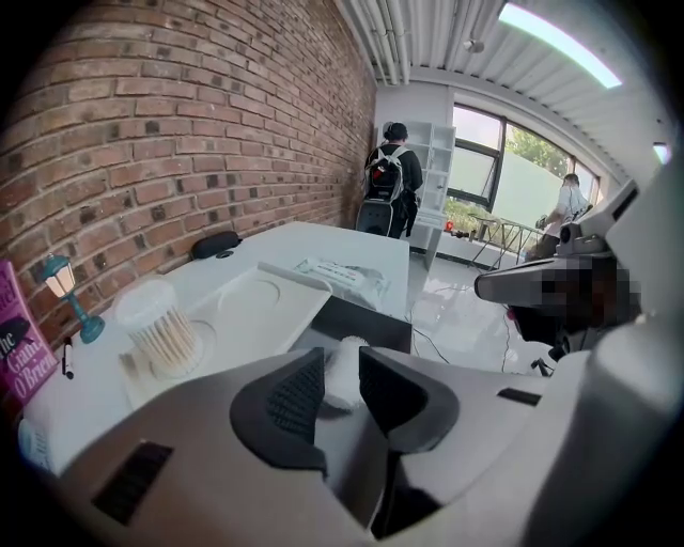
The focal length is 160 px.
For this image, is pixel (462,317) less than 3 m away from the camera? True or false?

true

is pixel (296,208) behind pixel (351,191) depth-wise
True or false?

false

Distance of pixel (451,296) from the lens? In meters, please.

1.63

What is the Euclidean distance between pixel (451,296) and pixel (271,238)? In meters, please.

1.89

